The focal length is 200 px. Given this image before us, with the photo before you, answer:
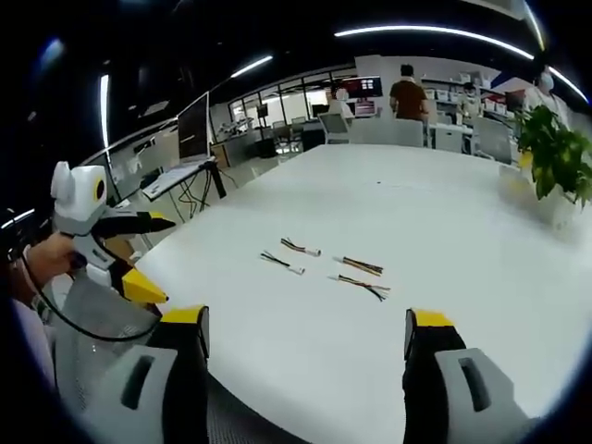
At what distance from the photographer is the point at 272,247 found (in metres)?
0.371

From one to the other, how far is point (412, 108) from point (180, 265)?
8.660 feet

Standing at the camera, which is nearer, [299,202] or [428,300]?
[428,300]

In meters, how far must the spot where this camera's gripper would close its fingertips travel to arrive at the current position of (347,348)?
0.110

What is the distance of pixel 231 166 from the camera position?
4.780 m

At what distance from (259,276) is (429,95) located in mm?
5750

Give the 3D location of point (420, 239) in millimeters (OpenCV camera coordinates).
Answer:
(214, 26, 310)

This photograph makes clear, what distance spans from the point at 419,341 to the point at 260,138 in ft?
19.750

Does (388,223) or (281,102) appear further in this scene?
(281,102)

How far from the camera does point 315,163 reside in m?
0.829

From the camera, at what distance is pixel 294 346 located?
0.653 feet

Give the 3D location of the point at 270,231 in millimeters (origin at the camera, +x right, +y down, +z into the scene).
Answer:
(-70, 14, 418)

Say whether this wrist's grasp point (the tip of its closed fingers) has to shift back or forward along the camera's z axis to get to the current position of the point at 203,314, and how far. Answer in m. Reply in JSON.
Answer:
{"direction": "back", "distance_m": 0.037}

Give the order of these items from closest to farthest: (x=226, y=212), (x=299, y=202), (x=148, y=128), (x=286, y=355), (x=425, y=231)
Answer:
(x=286, y=355)
(x=425, y=231)
(x=299, y=202)
(x=226, y=212)
(x=148, y=128)

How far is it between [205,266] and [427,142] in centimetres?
301.5

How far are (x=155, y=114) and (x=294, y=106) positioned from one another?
4.464m

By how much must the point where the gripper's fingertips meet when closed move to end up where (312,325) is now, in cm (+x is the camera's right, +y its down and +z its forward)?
(0.0, 7.0, 9.4)

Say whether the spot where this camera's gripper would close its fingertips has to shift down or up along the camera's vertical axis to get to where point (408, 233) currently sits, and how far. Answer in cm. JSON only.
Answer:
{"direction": "up", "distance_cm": 3.9}

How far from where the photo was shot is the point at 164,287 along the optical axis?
311mm

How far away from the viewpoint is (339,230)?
0.380m

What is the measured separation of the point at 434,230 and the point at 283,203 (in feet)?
1.238

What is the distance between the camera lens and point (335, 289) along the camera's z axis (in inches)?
10.40

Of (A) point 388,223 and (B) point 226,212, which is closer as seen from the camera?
(A) point 388,223

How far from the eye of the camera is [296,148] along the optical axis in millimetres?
4984

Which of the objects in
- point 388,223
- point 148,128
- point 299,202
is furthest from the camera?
point 148,128

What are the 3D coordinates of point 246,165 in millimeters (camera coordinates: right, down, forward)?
(-1457, -1547, 4716)

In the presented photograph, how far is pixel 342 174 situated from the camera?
2.125 ft
